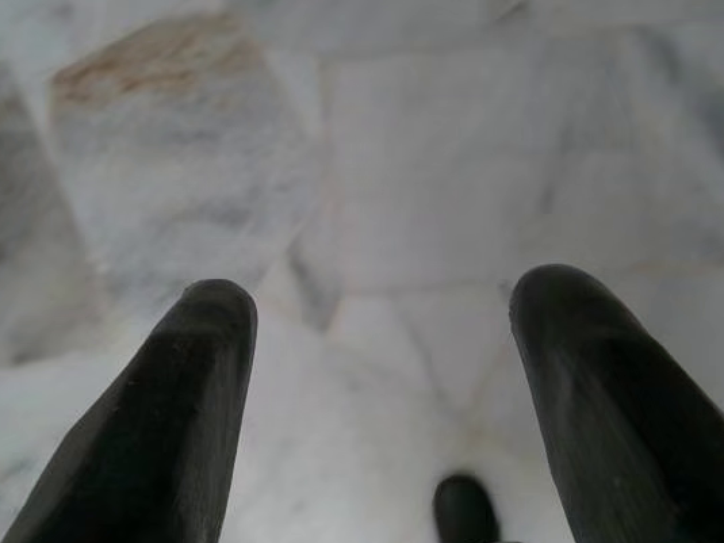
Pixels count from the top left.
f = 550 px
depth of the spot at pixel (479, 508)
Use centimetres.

around 59.5 centimetres

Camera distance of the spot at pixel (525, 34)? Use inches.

around 32.7 inches

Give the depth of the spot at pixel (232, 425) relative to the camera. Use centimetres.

around 8.5 centimetres

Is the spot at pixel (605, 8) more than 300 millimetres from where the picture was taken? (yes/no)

yes

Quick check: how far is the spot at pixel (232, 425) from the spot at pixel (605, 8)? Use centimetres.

around 96.2 centimetres

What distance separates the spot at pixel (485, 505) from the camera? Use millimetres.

around 601 millimetres

